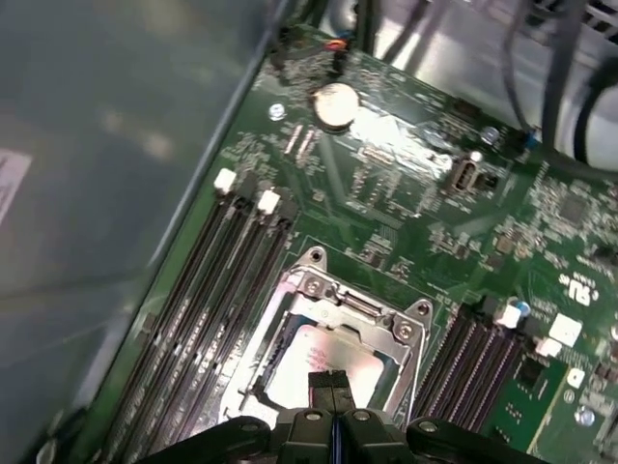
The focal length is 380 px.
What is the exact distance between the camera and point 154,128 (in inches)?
4.68

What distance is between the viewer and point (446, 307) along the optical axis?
7.08 inches

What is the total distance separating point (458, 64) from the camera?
0.636 feet

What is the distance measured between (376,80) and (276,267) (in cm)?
9.9

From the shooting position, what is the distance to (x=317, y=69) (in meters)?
0.179

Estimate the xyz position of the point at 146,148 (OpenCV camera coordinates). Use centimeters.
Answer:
(-5.1, -2.8, 12.0)

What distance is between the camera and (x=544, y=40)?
0.195 meters

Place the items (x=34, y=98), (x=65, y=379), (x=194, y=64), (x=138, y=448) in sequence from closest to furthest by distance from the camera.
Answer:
(x=34, y=98)
(x=194, y=64)
(x=65, y=379)
(x=138, y=448)

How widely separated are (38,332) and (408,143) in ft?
0.528

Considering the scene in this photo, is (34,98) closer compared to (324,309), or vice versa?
(34,98)

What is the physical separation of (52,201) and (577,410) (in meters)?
0.229

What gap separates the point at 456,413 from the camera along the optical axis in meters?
0.176

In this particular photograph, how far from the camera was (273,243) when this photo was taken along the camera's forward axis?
6.93 inches

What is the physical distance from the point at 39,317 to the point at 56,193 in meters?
0.041

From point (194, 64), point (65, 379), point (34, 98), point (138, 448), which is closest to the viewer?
point (34, 98)

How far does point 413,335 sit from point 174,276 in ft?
0.371

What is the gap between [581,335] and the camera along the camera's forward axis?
0.181 m

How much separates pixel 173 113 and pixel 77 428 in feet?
0.500

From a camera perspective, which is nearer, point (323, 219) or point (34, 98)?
point (34, 98)

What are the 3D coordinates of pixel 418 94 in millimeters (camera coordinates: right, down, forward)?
(53, -67, 180)

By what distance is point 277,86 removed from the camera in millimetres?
179

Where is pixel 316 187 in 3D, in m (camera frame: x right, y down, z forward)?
(0.004, -0.023, 0.179)

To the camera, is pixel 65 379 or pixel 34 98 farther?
pixel 65 379
